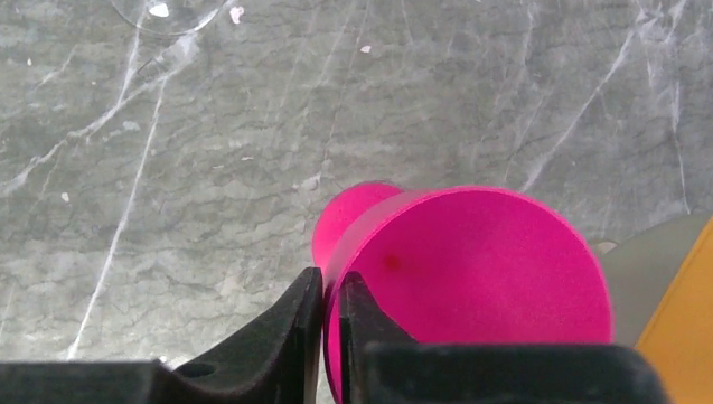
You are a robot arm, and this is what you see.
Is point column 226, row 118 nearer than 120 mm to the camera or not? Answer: No.
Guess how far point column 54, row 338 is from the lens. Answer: About 272 mm.
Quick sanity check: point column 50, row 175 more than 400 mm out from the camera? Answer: No.
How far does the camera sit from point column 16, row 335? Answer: About 269 mm.
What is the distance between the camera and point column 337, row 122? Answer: About 290 mm.
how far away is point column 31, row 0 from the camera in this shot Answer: About 263 mm.
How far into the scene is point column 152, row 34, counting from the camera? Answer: About 272 mm.
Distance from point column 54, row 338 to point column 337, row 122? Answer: About 206 mm.
